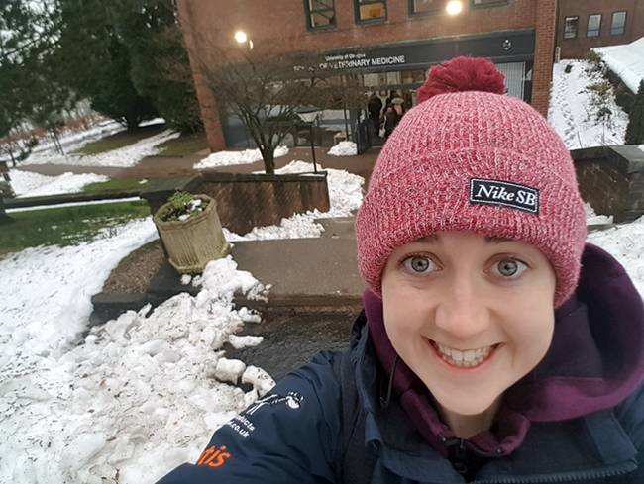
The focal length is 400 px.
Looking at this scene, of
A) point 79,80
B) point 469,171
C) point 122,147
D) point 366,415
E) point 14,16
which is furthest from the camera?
point 122,147

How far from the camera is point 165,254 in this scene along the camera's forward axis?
16.4 feet

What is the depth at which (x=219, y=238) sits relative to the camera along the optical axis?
5047mm

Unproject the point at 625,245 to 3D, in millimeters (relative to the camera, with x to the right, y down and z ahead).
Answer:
(3108, 41, 4121)

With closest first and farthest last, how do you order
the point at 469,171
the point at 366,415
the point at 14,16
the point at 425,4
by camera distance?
the point at 469,171
the point at 366,415
the point at 14,16
the point at 425,4

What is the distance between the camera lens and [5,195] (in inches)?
419

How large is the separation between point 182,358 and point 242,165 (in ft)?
46.3

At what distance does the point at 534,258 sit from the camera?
111 cm

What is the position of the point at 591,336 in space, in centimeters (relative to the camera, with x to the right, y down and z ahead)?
(91, 32, 135)

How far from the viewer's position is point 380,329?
57.3 inches

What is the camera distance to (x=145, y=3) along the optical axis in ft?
67.1

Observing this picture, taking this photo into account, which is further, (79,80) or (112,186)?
(112,186)

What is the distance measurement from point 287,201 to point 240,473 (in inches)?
318

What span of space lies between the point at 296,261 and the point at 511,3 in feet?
45.2

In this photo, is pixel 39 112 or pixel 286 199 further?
pixel 286 199

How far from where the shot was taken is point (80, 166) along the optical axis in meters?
19.8

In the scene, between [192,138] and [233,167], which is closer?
[233,167]

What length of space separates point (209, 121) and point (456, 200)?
64.8 feet

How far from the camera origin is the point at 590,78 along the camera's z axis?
19.2 m

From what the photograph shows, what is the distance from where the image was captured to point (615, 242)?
167 inches

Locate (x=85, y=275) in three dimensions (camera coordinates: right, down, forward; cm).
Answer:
(-288, 41, 491)

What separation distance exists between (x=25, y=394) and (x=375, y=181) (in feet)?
10.6

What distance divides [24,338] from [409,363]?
4026mm
